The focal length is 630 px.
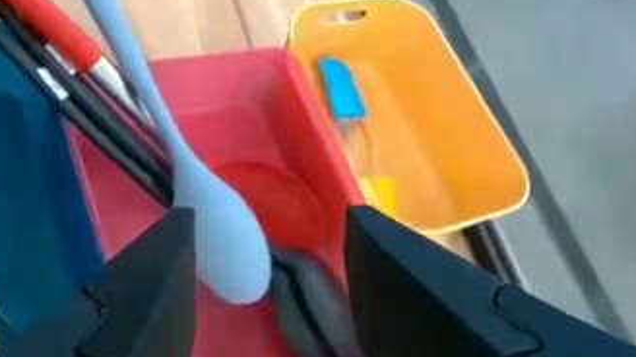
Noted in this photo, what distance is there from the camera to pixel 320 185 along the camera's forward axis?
473mm

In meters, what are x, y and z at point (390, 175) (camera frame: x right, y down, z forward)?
(0.059, -0.003, 0.549)

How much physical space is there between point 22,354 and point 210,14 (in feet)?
1.727

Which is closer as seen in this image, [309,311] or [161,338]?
[161,338]

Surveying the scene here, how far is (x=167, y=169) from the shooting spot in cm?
39.6

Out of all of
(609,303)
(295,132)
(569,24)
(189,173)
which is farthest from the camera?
(569,24)

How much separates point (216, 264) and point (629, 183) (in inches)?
81.13

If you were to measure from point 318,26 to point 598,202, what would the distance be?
69.42 inches

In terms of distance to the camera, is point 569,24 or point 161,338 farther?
point 569,24

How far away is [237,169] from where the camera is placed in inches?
18.93

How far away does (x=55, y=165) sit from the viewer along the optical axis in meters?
0.416

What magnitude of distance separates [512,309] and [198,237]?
0.324 metres

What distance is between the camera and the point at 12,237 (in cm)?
39.2

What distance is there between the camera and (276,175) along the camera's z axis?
48.6 cm

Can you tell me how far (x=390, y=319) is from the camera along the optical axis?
9.2 cm

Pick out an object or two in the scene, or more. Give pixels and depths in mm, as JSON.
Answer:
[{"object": "red spatula", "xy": [24, 0], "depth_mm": 352}]

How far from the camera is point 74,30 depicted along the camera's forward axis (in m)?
0.375

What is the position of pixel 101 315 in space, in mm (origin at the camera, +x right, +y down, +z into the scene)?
(-23, 15, 67)
